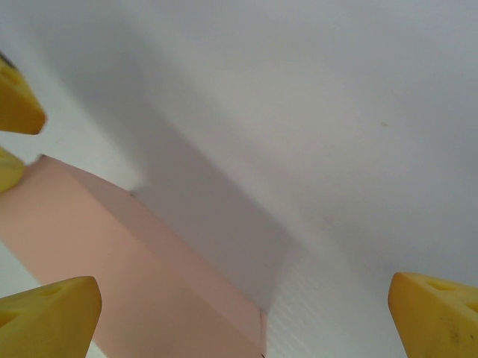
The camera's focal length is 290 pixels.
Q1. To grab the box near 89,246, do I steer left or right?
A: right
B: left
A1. B

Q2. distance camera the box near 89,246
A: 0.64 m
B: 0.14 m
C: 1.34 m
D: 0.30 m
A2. B

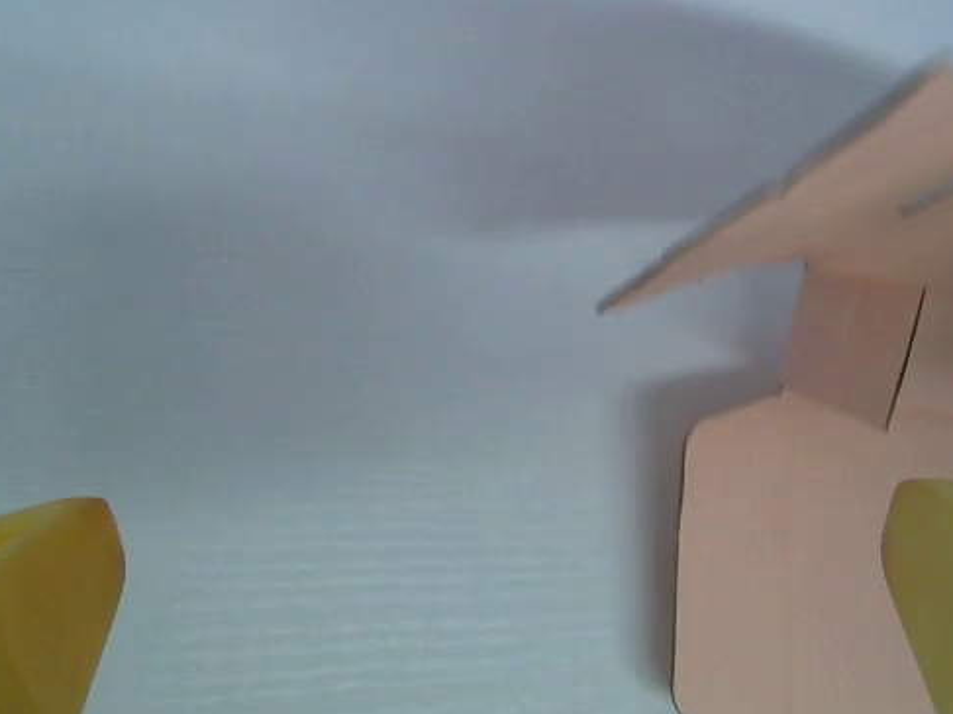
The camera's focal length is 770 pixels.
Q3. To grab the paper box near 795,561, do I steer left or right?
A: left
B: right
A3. B

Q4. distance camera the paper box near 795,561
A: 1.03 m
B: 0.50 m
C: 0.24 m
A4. C

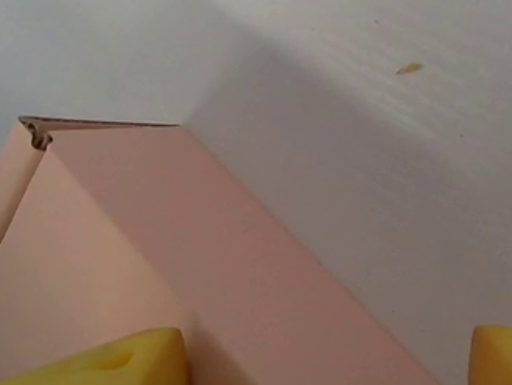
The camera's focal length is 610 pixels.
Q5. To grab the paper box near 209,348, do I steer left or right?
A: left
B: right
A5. A

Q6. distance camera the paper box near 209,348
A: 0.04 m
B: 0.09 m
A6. B

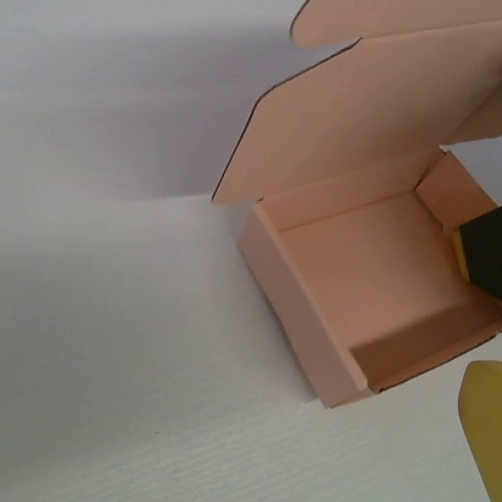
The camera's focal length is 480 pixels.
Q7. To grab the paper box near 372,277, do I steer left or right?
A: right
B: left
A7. A

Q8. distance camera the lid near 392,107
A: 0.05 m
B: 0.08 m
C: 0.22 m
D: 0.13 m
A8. C

